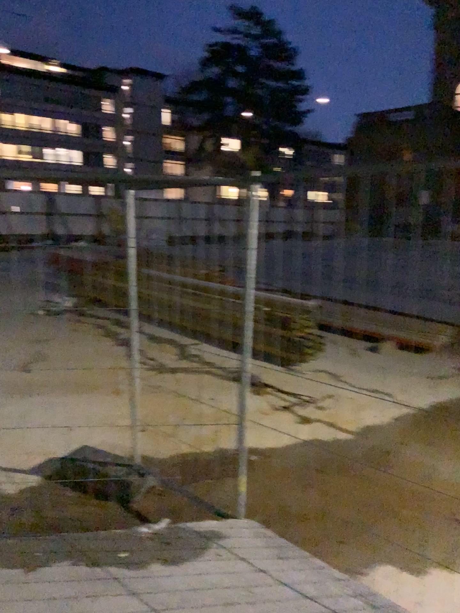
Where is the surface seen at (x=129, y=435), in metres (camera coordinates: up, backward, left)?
(-1.06, -3.95, 0.77)

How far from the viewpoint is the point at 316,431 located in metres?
4.23

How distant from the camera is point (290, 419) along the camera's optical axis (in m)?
4.40

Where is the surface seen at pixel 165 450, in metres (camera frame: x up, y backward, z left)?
(-1.14, -3.84, 0.48)

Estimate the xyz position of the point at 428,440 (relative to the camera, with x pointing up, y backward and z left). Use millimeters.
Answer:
(-1143, -4129, -1620)

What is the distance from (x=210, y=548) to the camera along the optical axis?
7.74 feet

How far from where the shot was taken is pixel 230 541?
2404 mm

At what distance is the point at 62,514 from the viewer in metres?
2.80

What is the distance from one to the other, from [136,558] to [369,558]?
123 centimetres

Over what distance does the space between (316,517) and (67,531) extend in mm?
1416

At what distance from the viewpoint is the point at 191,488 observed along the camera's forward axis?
11.0ft

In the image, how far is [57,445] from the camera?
12.6 ft

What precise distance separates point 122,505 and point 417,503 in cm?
184

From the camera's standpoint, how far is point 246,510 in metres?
3.13

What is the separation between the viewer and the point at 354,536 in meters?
2.85
